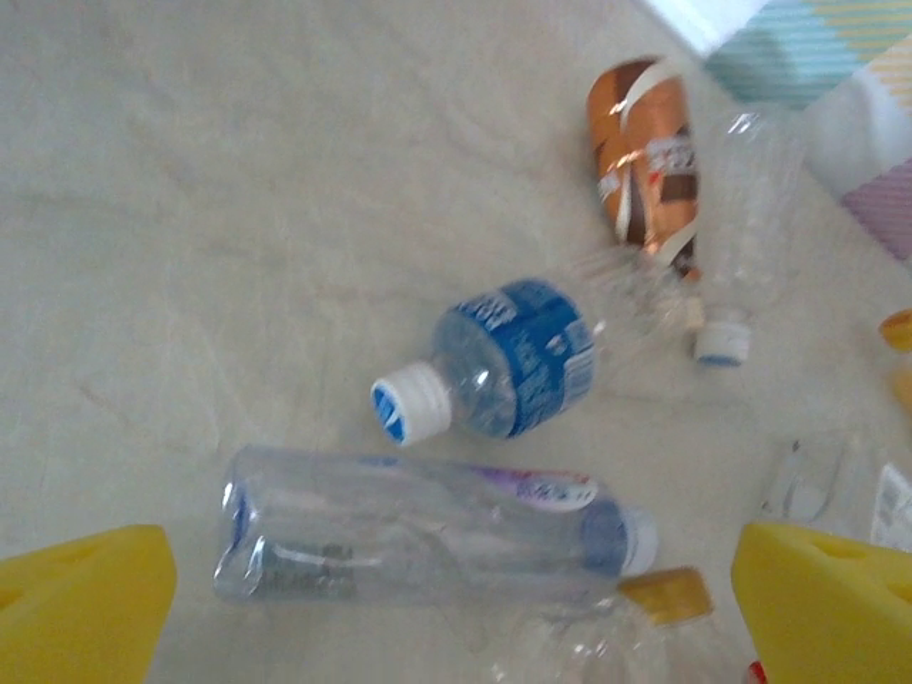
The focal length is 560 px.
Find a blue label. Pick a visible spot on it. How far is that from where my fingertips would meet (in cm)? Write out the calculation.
Where the fingertips would meet: pixel (452, 555), depth ~ 9.3 cm
Blue label: pixel (536, 327), depth ~ 22.9 cm
Forward = object depth - fingertip depth = 22.9 - 9.3 = 13.6 cm
Right of the fingertips ~ 3.5 cm
Down from the fingertips ~ -4.2 cm
Distance = sqrt(forward**2 + right**2 + down**2) = sqrt(13.6**2 + 3.5**2 + (-4.2)**2) = 14.7 cm
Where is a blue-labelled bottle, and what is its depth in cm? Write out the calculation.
Pixel: (520, 349)
Opposite edges: (498, 288), (560, 412)
Size in the image = sqrt((560 - 498)**2 + (412 - 288)**2) = 139 px
True size ~ 5.9 cm
Depth = focal length * true size / size in the image = 560 * 5.9 / 139 = 23.8 cm
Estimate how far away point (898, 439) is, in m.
0.42
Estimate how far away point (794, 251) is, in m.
0.44
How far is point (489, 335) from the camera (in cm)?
22.3
